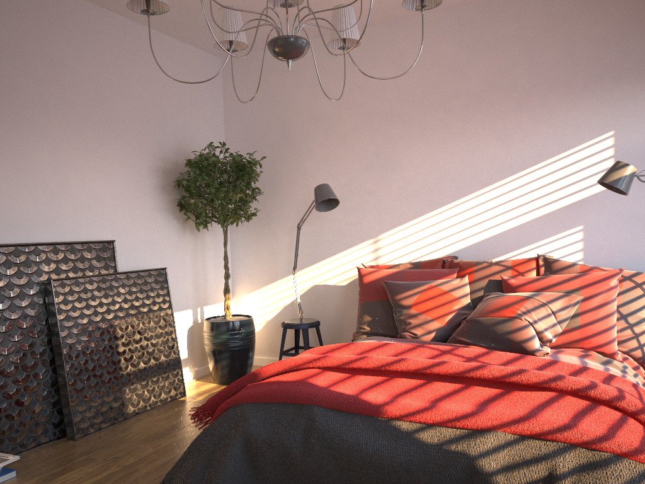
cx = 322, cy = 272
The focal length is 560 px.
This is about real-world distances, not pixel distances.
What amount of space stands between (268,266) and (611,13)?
3312 mm

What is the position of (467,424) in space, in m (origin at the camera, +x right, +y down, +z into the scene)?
(0.57, 0.60, 2.20)

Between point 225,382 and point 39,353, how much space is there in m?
1.58

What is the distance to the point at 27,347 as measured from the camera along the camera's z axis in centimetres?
337

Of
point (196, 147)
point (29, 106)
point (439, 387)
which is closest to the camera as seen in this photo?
point (439, 387)

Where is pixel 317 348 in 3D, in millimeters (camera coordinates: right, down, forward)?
(-31, 435, 3187)

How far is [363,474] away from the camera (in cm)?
228

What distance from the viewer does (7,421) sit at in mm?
3235

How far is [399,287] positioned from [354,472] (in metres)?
1.75

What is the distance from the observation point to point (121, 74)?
418cm

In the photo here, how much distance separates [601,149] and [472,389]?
239 cm

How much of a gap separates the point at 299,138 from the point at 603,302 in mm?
2834

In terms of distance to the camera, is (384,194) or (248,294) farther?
(248,294)

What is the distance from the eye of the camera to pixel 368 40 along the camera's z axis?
4.58m

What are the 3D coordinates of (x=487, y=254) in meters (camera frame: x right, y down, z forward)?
(1.27, -0.14, 4.29)

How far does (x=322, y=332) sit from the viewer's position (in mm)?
4994

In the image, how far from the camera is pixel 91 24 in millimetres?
3931

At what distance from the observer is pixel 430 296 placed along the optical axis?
3749mm

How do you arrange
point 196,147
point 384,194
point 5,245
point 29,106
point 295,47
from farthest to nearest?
point 196,147
point 384,194
point 29,106
point 5,245
point 295,47

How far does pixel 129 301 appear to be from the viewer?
400 centimetres

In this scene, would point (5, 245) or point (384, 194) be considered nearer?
point (5, 245)

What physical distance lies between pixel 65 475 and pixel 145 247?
1907mm

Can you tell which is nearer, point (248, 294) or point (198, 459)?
point (198, 459)
